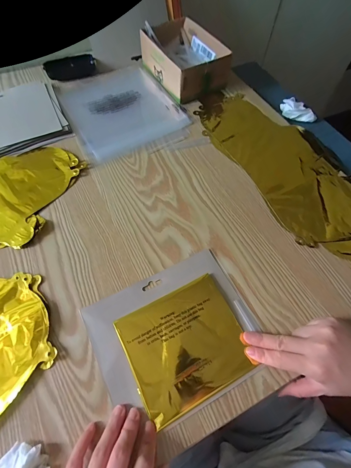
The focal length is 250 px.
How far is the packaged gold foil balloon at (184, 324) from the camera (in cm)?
31.7
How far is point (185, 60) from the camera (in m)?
0.531
